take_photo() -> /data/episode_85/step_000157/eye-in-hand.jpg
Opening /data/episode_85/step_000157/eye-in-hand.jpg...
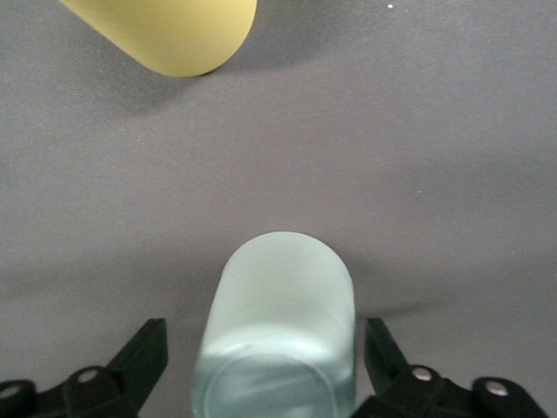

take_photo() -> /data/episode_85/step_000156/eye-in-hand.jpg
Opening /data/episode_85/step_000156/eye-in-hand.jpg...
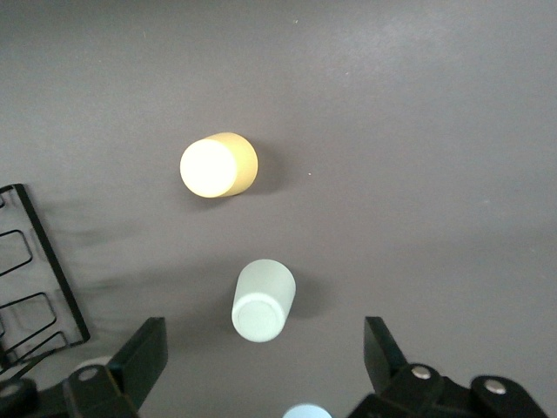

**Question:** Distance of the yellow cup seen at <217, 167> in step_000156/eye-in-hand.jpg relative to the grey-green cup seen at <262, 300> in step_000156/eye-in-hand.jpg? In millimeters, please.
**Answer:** Around 144 millimetres.

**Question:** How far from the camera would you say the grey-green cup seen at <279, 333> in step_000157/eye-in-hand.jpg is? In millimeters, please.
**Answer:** Around 111 millimetres.

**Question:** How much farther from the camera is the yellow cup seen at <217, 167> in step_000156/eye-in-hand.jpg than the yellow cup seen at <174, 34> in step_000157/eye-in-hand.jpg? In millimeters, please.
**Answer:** 198 millimetres.

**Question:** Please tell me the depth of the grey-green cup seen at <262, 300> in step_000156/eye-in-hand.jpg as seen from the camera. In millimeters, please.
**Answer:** Around 348 millimetres.

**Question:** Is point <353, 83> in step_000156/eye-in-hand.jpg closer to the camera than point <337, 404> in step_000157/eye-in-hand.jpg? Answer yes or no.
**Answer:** No.

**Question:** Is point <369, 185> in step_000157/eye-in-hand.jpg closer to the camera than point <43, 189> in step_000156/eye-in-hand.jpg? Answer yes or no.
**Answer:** Yes.

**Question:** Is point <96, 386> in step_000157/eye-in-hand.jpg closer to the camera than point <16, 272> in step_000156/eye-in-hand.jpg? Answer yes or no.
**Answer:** Yes.

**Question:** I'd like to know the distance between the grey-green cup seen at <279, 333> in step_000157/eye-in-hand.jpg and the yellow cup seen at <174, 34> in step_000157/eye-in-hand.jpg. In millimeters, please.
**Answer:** Around 114 millimetres.

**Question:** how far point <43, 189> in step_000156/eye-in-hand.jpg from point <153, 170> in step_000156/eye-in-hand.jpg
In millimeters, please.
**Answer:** Around 148 millimetres.

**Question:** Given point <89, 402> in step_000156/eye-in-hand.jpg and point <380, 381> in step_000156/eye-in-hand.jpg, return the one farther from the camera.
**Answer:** Point <380, 381> in step_000156/eye-in-hand.jpg.

